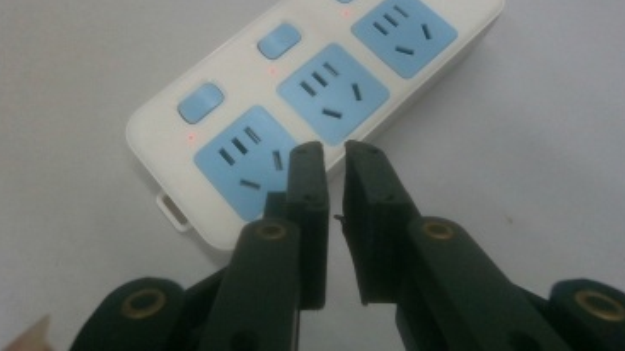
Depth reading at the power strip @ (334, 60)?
In this image, the depth of the power strip @ (334, 60) is roughly 15.3 centimeters.
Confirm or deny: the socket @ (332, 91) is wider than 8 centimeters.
nope
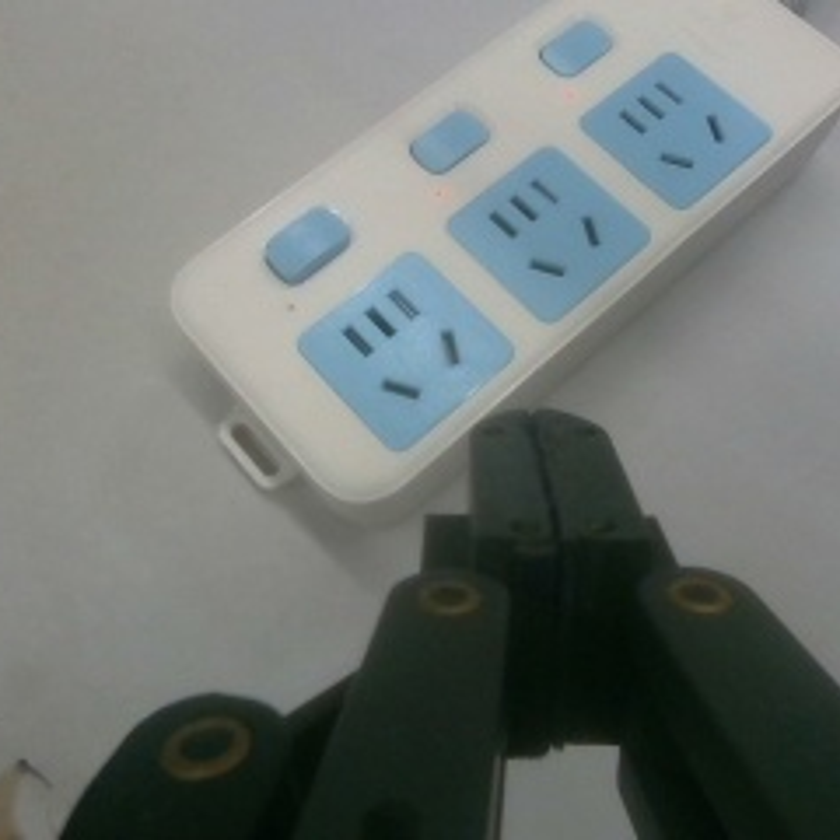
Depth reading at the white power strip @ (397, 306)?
In this image, the depth of the white power strip @ (397, 306) is roughly 16.2 centimeters.
